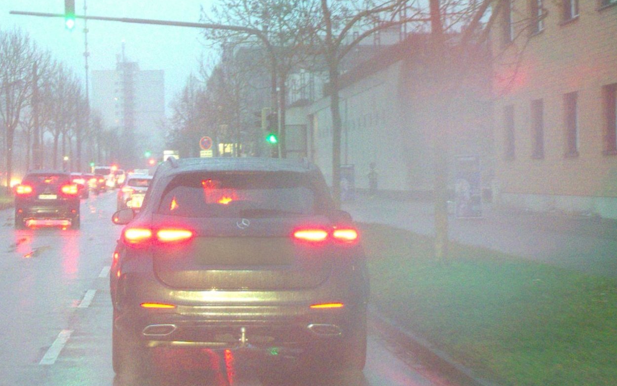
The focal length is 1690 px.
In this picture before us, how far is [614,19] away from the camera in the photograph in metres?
38.9

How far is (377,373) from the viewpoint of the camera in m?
11.3

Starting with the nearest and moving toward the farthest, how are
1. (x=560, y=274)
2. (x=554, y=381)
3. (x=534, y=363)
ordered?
(x=554, y=381) < (x=534, y=363) < (x=560, y=274)

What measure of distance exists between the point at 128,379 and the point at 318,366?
1.27 m

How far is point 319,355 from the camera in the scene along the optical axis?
446 inches

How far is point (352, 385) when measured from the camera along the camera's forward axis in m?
11.4

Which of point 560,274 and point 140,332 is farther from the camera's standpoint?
point 560,274

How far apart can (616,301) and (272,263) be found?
21.3 ft

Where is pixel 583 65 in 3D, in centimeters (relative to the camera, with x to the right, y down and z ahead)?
(682, -315, 4189)

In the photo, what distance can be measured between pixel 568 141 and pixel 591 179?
2601mm

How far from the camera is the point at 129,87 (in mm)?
11284

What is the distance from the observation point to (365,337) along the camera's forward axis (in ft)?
37.4

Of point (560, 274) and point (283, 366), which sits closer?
point (283, 366)

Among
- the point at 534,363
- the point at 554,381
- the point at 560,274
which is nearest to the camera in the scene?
the point at 554,381

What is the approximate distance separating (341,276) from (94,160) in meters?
1.83

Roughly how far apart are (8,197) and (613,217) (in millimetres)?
27854

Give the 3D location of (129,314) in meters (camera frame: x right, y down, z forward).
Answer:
(-1.20, 0.81, 11.36)

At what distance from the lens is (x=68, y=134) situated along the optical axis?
36.9 ft

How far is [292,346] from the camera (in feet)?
37.1

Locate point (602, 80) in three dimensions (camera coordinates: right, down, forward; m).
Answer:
(6.95, -2.63, 39.93)

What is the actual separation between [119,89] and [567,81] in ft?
109

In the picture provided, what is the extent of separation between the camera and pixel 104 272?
37.3 ft

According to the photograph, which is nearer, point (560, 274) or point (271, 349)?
point (271, 349)
